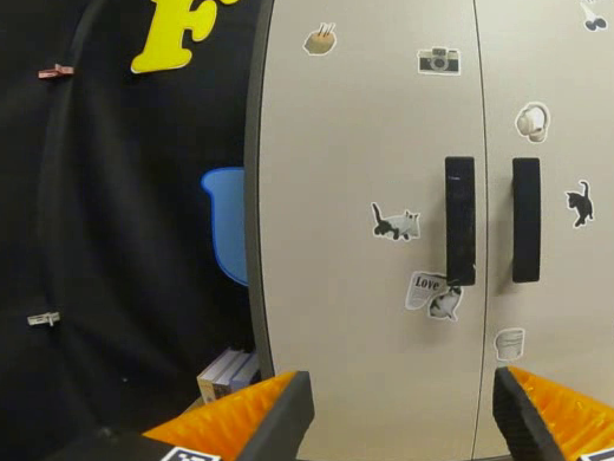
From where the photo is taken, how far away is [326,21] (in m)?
0.389

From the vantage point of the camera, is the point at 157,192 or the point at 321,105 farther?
the point at 157,192

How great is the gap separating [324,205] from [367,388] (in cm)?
25.5

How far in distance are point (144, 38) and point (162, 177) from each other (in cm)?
41.8

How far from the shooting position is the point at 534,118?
0.349 meters

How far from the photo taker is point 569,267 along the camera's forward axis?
0.357 m

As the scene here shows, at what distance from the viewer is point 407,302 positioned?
0.405 m

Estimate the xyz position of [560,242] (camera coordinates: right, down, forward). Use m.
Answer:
(0.277, 0.021, 0.357)

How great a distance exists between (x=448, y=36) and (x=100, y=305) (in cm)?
96.3

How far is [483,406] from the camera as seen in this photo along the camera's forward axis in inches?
15.84

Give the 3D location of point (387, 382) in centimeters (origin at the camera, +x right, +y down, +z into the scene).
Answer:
(8.6, 21.0, 42.4)

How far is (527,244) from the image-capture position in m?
0.336

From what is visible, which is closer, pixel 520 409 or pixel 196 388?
pixel 520 409

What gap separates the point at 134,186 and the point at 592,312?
36.16 inches

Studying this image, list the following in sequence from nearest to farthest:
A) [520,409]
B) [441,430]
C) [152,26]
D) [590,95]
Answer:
[520,409] → [590,95] → [441,430] → [152,26]

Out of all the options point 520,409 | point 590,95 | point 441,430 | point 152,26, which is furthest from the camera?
point 152,26

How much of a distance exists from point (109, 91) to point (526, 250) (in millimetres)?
966

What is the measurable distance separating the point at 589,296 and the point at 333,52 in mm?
445

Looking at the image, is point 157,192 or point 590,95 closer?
point 590,95

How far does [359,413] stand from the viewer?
437 mm

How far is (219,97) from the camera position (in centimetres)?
82.1

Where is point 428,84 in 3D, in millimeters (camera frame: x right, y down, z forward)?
(125, -181, 374)

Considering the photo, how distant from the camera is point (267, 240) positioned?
0.425 metres
